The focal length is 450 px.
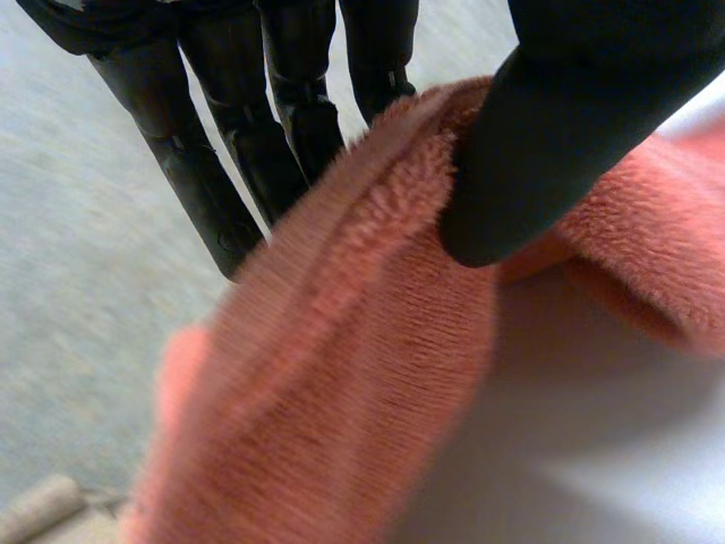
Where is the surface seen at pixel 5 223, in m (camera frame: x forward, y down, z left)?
(0.517, -0.061, 0.420)

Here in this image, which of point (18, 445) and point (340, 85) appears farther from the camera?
point (340, 85)

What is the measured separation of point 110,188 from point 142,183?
1.49 inches

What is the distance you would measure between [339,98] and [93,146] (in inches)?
13.87

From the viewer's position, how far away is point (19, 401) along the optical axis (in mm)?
512

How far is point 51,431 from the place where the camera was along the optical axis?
523 mm

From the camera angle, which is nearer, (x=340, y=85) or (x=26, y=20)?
(x=26, y=20)

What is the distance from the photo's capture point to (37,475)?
515mm

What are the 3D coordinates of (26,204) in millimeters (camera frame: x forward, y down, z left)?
(526, -85, 403)

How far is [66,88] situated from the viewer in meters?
0.549

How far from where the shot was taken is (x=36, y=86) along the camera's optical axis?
0.537 meters

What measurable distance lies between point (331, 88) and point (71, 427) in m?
0.584

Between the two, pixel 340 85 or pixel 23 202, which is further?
pixel 340 85

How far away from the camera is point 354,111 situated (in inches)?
27.72

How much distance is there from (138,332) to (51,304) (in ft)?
0.336

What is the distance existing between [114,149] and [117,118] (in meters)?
0.041

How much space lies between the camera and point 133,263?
22.33 inches

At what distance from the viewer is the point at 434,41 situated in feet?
2.536

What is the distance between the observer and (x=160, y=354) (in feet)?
1.883

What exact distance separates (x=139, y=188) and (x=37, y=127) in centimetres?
13.0

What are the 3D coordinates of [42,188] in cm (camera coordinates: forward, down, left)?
(53.3, -10.6, 38.9)
